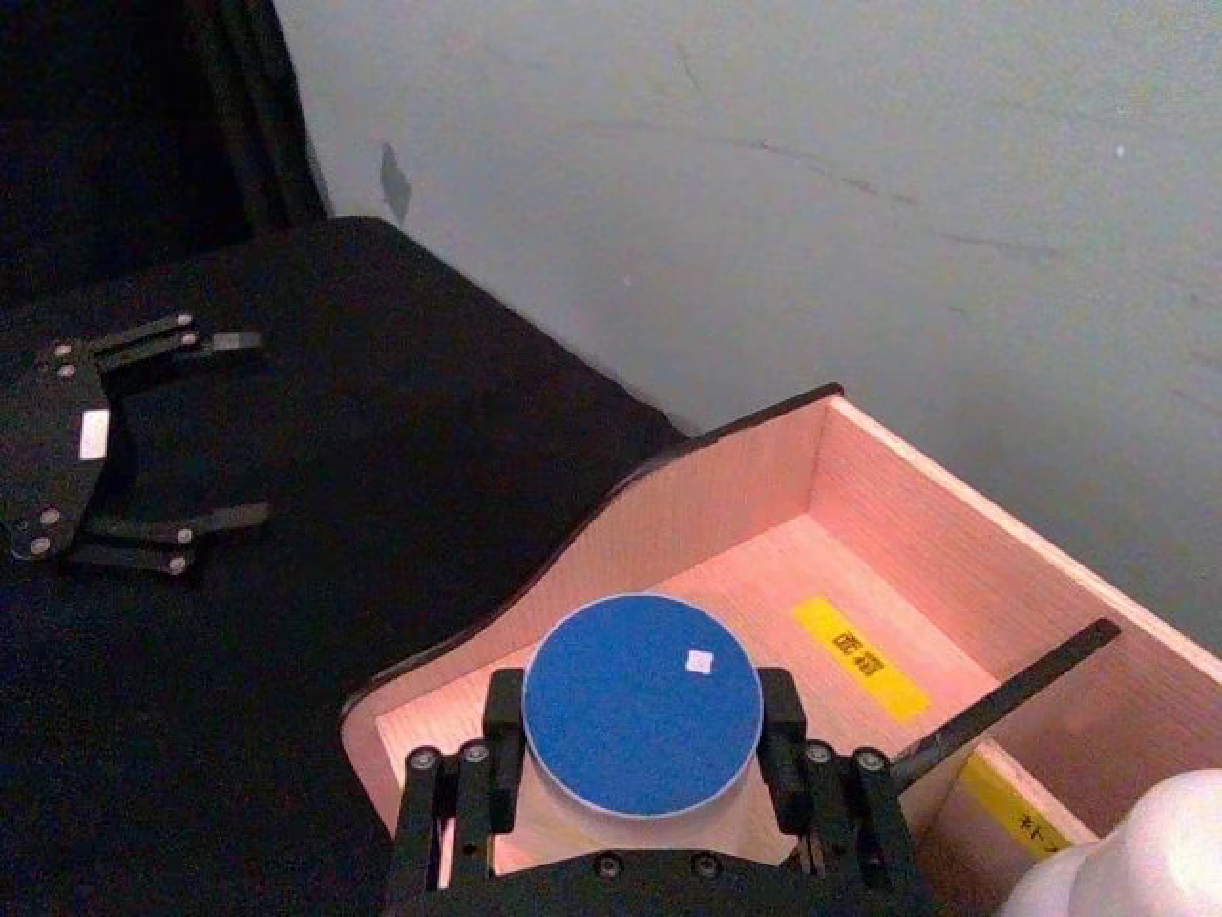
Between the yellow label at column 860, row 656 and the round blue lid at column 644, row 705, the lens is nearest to the round blue lid.
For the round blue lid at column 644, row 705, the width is 4.6 cm.
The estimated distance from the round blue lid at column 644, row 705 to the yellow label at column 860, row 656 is 12.1 cm.
